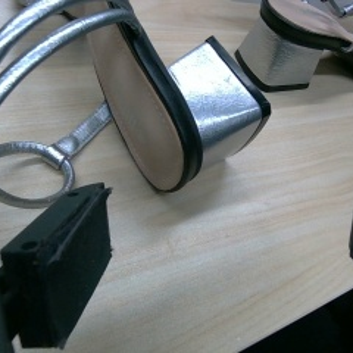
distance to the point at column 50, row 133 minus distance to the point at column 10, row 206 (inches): 1.1
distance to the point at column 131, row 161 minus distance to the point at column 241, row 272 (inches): 0.9
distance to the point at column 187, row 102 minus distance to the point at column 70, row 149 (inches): -1.1
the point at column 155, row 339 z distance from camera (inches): 4.9
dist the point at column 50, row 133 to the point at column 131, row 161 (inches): 1.7
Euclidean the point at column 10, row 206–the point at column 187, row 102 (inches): 3.5
